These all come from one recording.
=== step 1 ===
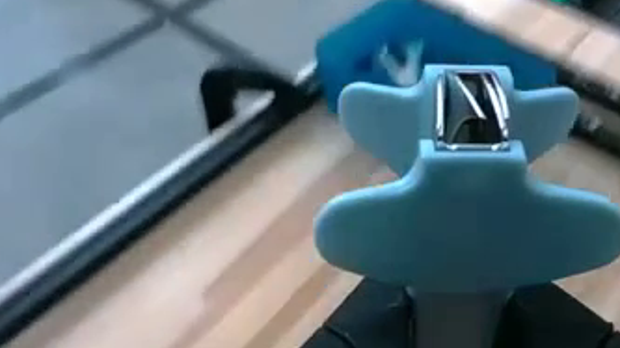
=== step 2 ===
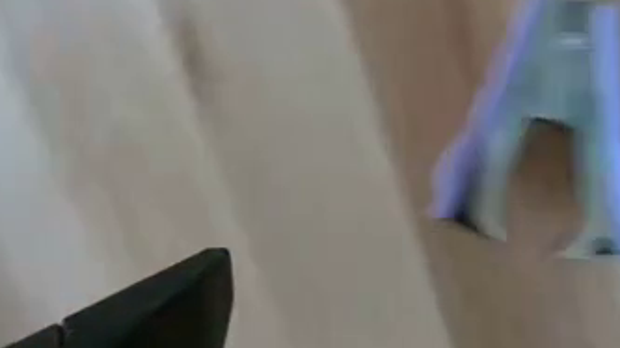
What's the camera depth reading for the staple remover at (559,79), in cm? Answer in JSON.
{"result_cm": 12}
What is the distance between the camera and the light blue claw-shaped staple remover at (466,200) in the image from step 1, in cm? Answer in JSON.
{"result_cm": 7}
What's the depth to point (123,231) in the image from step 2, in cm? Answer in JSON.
{"result_cm": 17}
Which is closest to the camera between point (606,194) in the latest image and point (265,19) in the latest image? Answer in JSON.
{"result": "point (606,194) in the latest image"}
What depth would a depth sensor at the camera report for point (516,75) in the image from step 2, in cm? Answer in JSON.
{"result_cm": 12}
